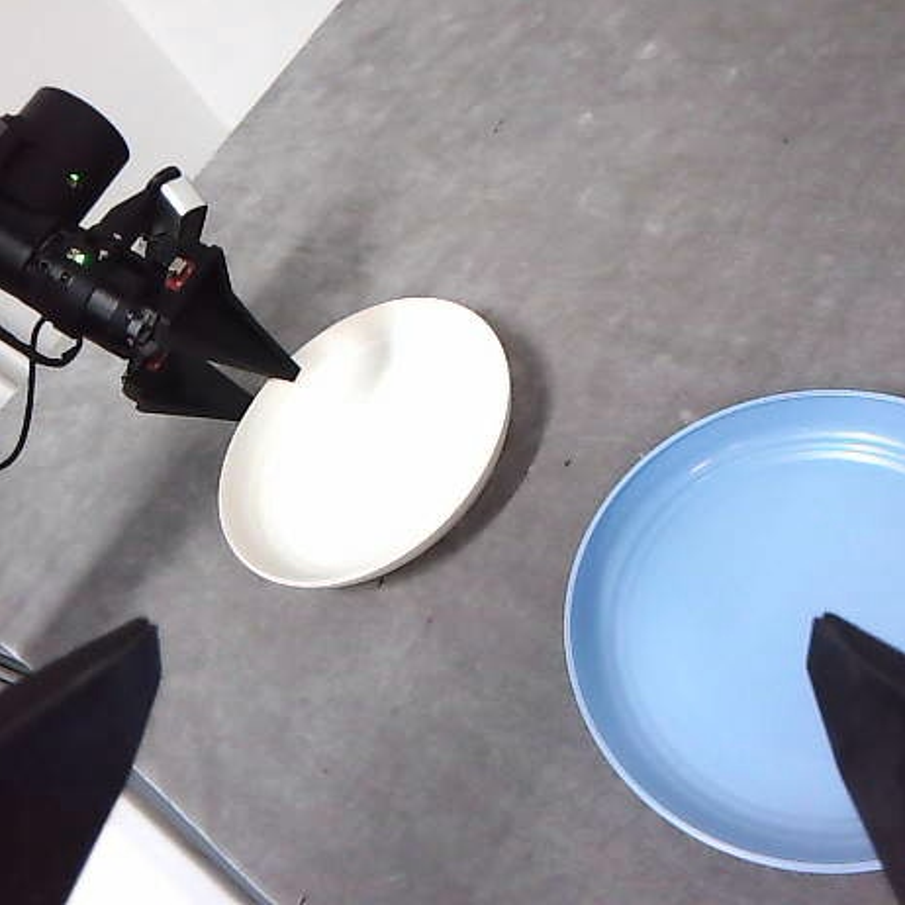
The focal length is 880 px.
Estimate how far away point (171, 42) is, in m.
1.371
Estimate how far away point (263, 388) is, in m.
0.576
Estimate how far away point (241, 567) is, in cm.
53.9
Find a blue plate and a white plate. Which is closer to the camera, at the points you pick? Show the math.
Blue plate: pixel (870, 508), depth ≈ 37.5 cm
White plate: pixel (357, 459), depth ≈ 53.6 cm
Comparison: 37.5 < 53.6
Closer to the camera: blue plate
